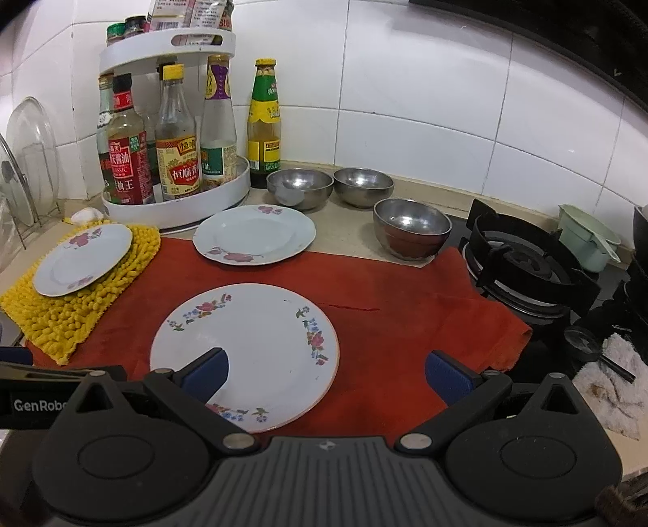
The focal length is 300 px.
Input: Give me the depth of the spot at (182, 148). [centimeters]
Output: ~35.2 centimetres
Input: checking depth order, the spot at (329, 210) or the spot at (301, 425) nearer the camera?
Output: the spot at (301, 425)
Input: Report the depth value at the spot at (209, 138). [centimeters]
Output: ~39.6 centimetres
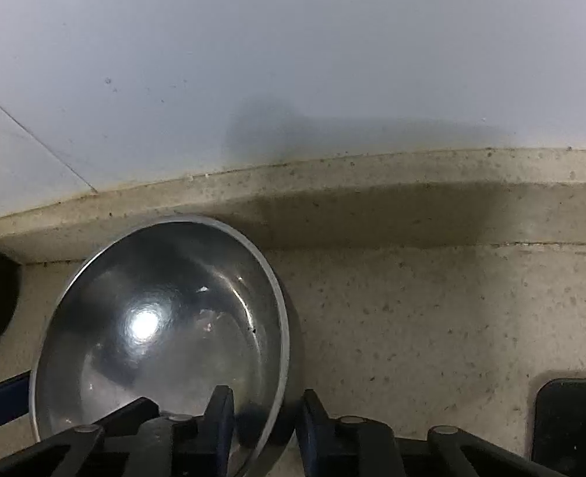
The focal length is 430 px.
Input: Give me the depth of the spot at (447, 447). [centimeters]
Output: ~7.6 centimetres
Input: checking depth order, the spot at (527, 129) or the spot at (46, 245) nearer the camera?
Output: the spot at (527, 129)
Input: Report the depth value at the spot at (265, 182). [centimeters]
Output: ~17.0 centimetres
